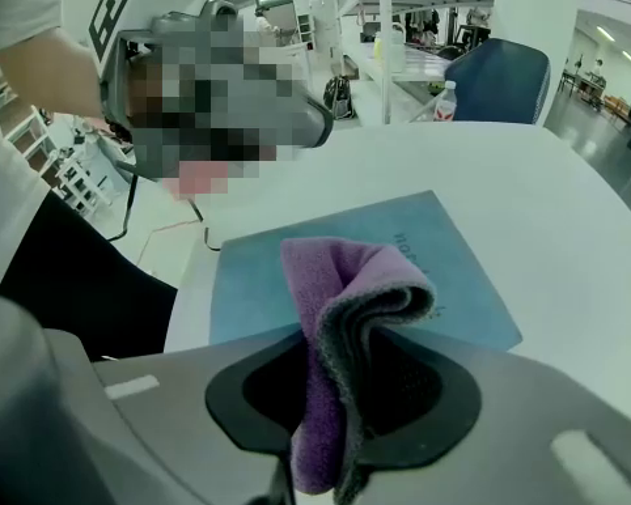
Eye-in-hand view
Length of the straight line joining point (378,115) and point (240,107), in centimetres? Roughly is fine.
Estimated: 166 cm.
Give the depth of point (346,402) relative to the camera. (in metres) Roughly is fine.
Depth: 0.08 m.
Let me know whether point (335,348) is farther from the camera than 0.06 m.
Yep
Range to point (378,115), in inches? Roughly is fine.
Close to 51 in.
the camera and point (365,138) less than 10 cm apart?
Nope
